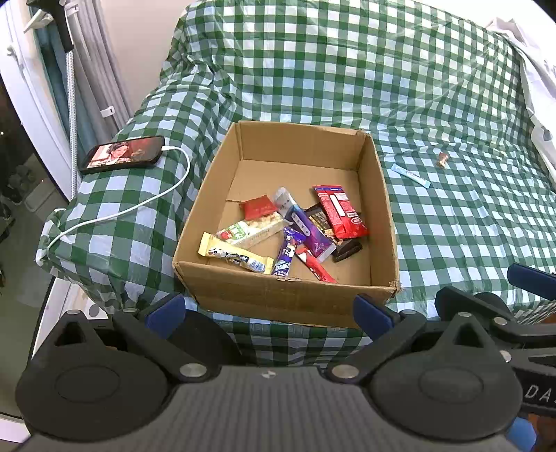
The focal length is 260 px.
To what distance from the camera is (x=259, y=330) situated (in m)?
0.39

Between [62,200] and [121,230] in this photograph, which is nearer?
[121,230]

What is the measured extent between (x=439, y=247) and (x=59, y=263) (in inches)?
26.15

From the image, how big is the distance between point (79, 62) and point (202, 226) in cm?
69.8

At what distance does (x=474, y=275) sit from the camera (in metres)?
0.38

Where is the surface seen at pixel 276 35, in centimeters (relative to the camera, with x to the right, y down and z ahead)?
(1.8, -55.7, 57.9)

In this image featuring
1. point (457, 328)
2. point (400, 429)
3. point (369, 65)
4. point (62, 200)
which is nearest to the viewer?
point (400, 429)

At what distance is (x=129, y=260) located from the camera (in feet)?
0.99

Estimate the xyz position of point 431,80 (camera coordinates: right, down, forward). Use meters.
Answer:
(0.510, -0.482, 0.594)

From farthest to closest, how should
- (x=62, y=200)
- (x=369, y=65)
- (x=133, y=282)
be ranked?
(x=62, y=200), (x=369, y=65), (x=133, y=282)

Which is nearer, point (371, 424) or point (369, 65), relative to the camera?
point (371, 424)

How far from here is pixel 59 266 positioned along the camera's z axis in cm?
29.2

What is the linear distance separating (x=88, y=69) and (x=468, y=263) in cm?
113.0

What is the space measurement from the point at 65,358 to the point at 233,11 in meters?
0.83

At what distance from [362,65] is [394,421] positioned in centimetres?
81.5

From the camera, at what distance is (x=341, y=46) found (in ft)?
1.91

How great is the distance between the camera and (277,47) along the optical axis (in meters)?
0.60

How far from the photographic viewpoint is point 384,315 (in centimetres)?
10.1

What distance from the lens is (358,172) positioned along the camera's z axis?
530 mm

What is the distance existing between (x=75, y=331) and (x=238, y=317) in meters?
0.34

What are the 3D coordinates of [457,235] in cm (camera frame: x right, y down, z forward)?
(40.3, 0.6, 45.2)

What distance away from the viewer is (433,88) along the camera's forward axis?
60.6 cm

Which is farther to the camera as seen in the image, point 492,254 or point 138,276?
point 492,254
